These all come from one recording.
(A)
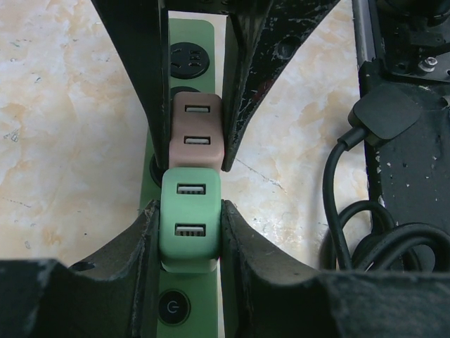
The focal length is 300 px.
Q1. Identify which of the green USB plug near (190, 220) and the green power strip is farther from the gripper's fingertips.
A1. green power strip

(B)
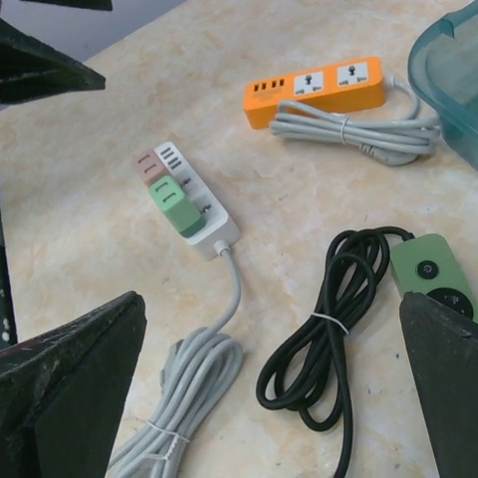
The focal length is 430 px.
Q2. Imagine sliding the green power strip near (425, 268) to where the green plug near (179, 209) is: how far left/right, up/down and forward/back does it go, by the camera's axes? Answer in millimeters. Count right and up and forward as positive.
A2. [-200, 49, 52]

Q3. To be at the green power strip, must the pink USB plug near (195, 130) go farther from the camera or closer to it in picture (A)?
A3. farther

